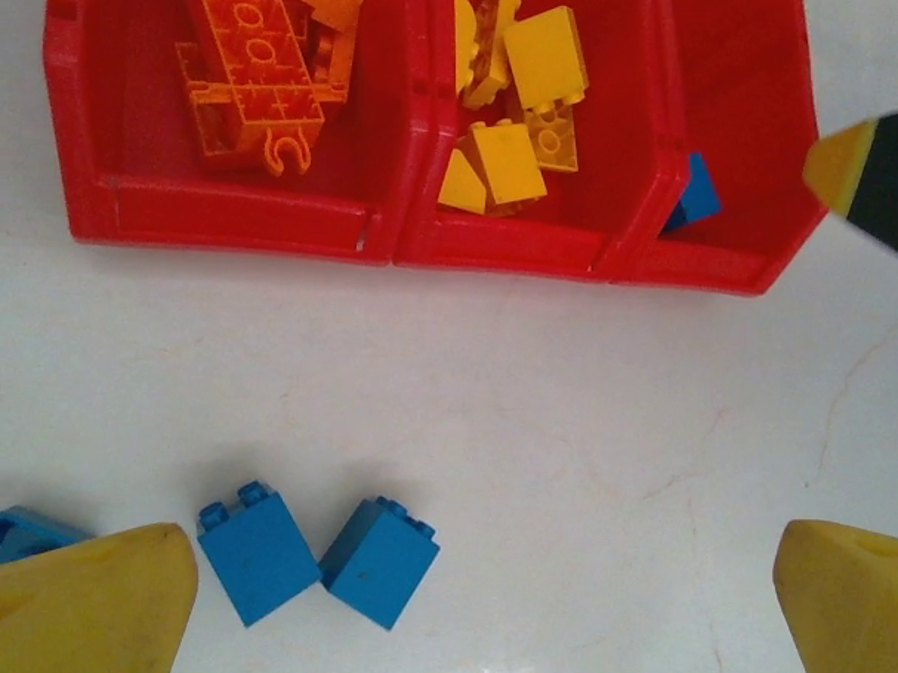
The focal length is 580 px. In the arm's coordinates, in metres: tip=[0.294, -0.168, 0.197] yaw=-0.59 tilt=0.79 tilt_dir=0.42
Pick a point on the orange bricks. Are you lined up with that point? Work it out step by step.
Orange bricks: pixel (259, 56)
Going straight down, the gripper lands at: (288, 491)
Gap right in the picture ≈ -0.029 m
Gap up in the picture ≈ 0.165 m
Picture right, in the arm's axes = (cos(yaw), sin(yaw)) = (cos(-0.59), sin(-0.59)) = (0.831, -0.556)
Picture up, in the arm's axes = (-sin(yaw), cos(yaw)) = (0.556, 0.831)
Move = gap right × picture right + gap up × picture up = -0.029 × (0.831, -0.556) + 0.165 × (0.556, 0.831) = (0.068, 0.153) m
New position = tip + move = (0.294, -0.168) + (0.068, 0.153) = (0.362, -0.015) m
Length of the move = √(0.068² + 0.153²) = 0.167 m
Lined up (within 0.02 m)? 0.167 ≥ 0.02, so no
